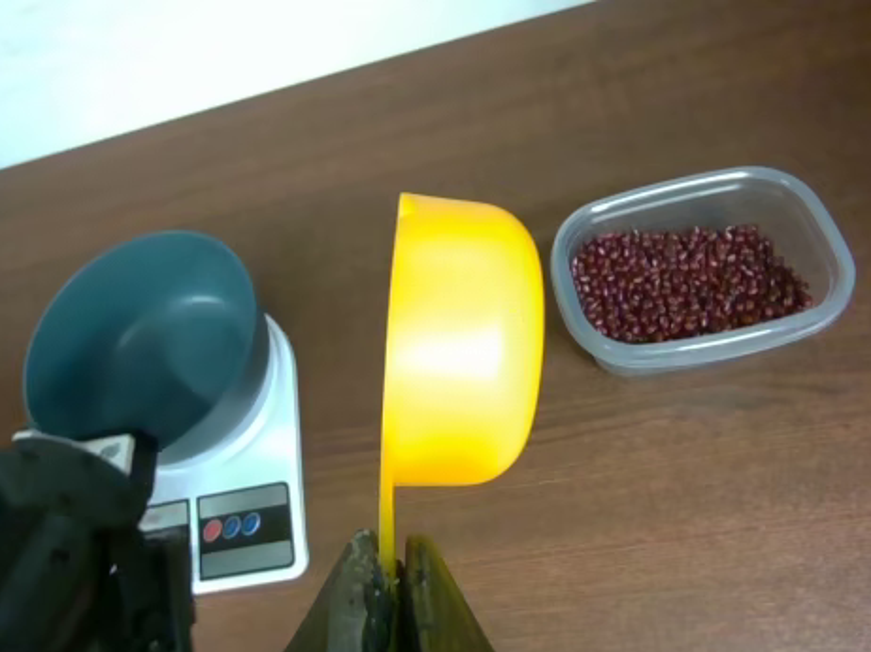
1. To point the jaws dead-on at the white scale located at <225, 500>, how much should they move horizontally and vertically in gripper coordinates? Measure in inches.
left by 4.8 / down by 8.1
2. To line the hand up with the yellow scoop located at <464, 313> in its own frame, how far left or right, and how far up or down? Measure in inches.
right by 0.4 / up by 1.3
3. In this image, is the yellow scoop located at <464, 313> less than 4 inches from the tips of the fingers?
Yep.
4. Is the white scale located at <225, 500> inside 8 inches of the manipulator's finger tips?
Nope.
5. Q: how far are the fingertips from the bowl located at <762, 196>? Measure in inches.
15.5
